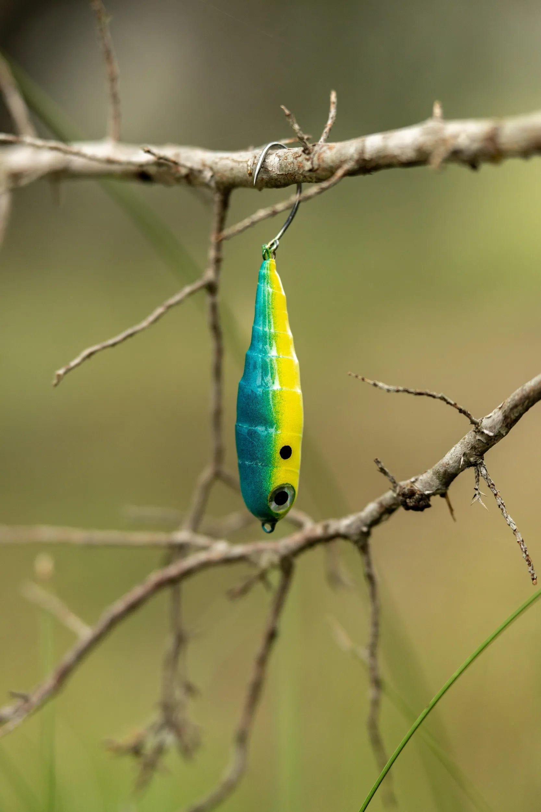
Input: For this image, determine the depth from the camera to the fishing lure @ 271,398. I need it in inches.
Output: The depth is 9.0 inches.
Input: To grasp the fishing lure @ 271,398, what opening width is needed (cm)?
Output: I'd put it at 1.4 centimeters.
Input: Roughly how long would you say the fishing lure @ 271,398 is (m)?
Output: About 0.085 meters, I think.
